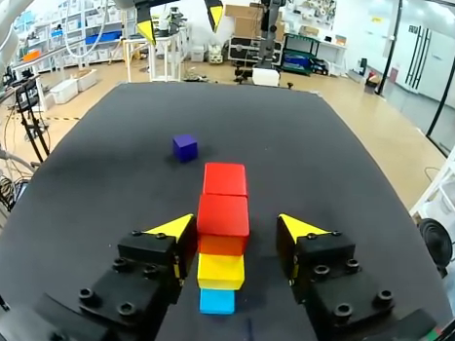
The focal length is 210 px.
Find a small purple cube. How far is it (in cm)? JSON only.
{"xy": [184, 144], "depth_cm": 31.2}
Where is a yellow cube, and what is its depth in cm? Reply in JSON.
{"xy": [221, 272], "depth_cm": 11.2}
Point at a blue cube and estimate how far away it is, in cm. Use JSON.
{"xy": [216, 301], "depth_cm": 13.6}
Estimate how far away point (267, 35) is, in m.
2.13
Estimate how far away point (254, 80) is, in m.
2.42
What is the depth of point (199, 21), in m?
3.41
